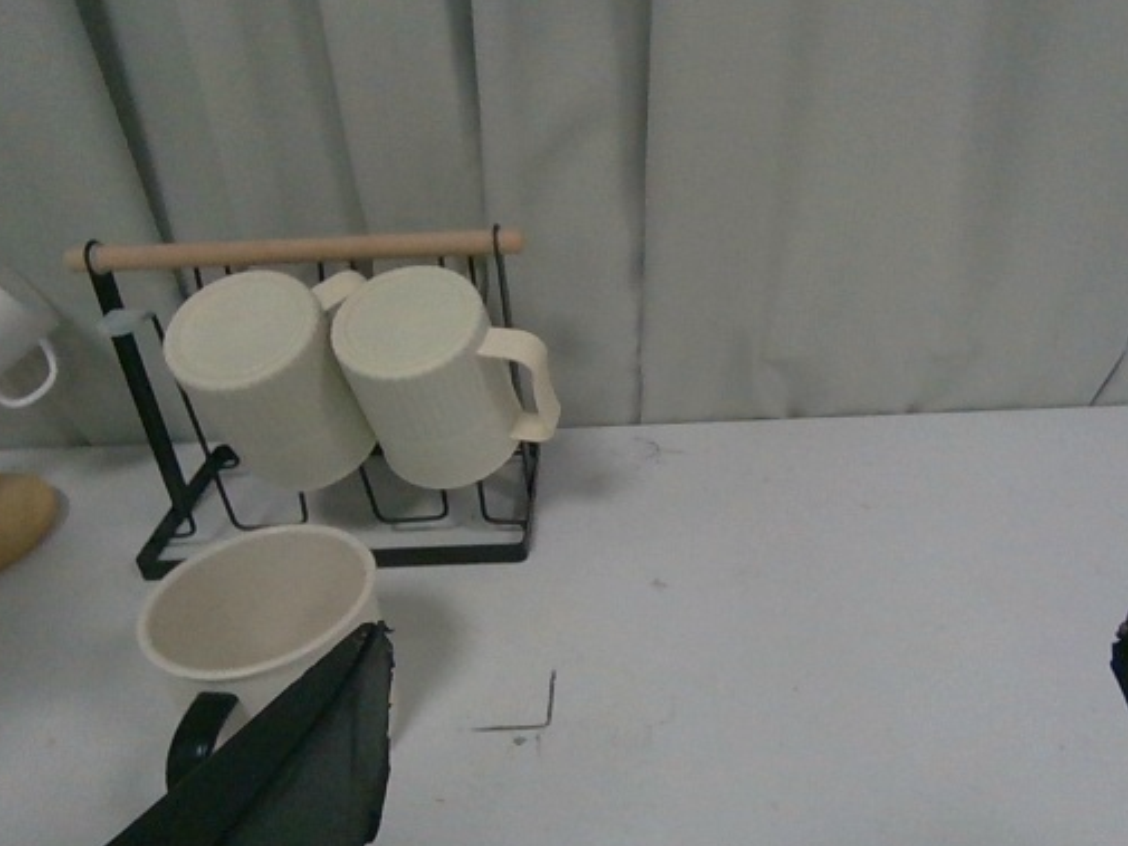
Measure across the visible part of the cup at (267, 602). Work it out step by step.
Physical size ≈ 9.1 cm
Endpoints: (168, 677), (354, 537)
Size in pixels = √((354 − 168)² + (677 − 537)²) = 233 px
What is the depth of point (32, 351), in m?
0.524
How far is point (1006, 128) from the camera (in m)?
0.509
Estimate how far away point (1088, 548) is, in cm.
51.3
